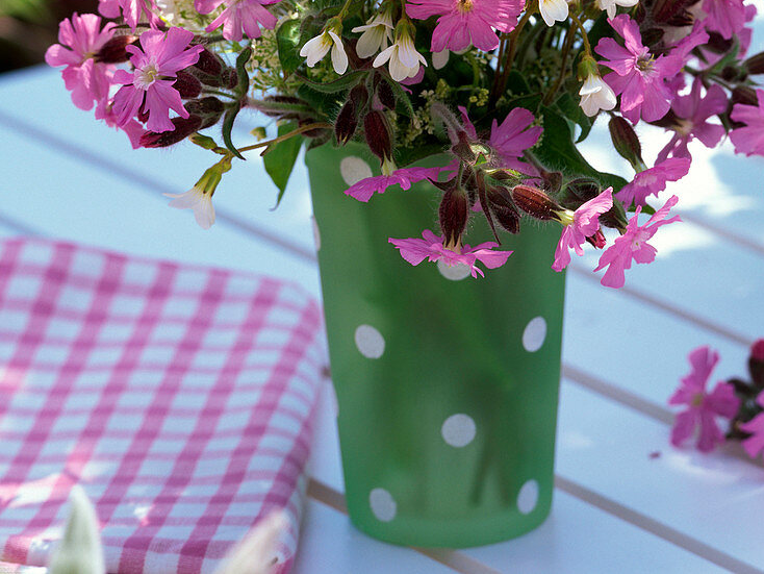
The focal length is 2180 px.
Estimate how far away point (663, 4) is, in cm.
64.4
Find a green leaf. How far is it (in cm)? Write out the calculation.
Position in the image: (281, 158)
Edge pixels: (276, 205), (289, 122)
Size in the image = √((289 - 276)² + (205 - 122)²) = 84 px
Actual size ≈ 2.6 cm
Distance from the camera = focal length × actual size / size in the image = 2180 × 2.6 / 84 = 67.5 cm
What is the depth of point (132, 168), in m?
1.038
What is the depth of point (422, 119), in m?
0.641
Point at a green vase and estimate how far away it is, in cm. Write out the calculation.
Position in the image: (437, 367)
Edge pixels: (352, 147), (485, 542)
Size in the image = √((485 - 352)² + (542 - 147)²) = 417 px
Actual size ≈ 13.4 cm
Distance from the camera = focal length × actual size / size in the image = 2180 × 13.4 / 417 = 70.1 cm
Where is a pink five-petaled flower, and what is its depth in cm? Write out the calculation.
Position in the image: (449, 253)
Edge pixels: (387, 239), (505, 260)
Size in the image = √((505 - 387)² + (260 - 239)²) = 120 px
Actual size ≈ 3.4 cm
Distance from the camera = focal length × actual size / size in the image = 2180 × 3.4 / 120 = 61.8 cm
